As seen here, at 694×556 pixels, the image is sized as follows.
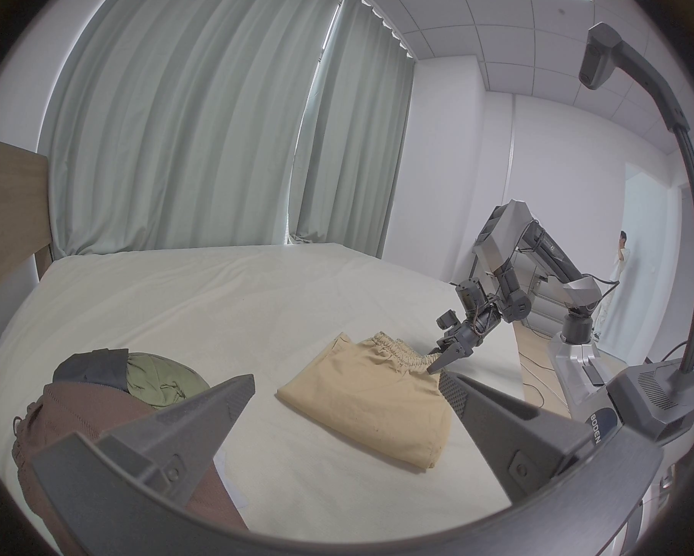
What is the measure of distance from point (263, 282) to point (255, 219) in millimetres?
725

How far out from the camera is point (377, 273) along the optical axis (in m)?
1.09

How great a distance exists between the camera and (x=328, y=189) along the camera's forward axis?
1.53 metres

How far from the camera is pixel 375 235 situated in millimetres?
2248

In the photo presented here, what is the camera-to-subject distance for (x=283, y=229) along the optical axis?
1386 millimetres

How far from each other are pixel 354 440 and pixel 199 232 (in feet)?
4.00

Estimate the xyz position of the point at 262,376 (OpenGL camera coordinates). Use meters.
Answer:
(-0.147, -0.172, -0.306)

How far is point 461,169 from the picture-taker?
1799 mm

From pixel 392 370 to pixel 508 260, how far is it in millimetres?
325

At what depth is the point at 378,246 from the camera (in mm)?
2368

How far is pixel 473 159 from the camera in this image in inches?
72.86

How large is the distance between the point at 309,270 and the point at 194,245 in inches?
28.21

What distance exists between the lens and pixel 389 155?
1943 millimetres

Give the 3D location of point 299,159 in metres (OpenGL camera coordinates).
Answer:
(-0.331, 0.829, -1.246)

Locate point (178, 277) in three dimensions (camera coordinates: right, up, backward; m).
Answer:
(-0.583, 0.001, -0.557)

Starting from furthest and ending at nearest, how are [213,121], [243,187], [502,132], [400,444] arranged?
1. [502,132]
2. [243,187]
3. [213,121]
4. [400,444]

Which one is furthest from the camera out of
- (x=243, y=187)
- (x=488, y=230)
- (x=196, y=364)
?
(x=243, y=187)

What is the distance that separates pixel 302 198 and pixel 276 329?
4.136 feet

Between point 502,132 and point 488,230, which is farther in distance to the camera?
point 502,132

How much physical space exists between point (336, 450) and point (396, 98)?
267.6 cm

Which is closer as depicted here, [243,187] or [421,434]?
[421,434]

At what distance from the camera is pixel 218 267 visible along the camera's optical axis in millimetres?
725

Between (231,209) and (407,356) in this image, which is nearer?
(407,356)
